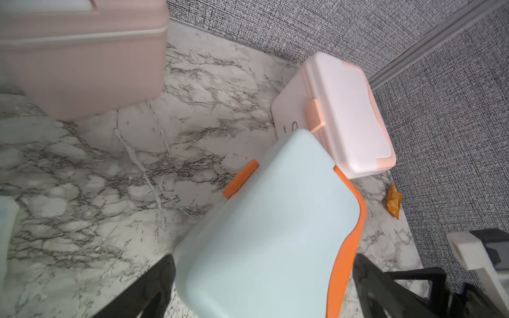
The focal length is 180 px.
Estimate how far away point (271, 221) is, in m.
0.166
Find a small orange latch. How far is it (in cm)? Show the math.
Location: (236, 183)
Endpoints: (224, 196), (256, 161)
Size in the image = √((256 − 224)² + (196 − 161)²) = 47 px
Actual size ≈ 5.0 cm
Distance = focal length × actual size ÷ size in the image = 180 × 5.0 ÷ 47 = 19.1 cm
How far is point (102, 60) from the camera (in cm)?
18.9
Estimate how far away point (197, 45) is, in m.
0.373
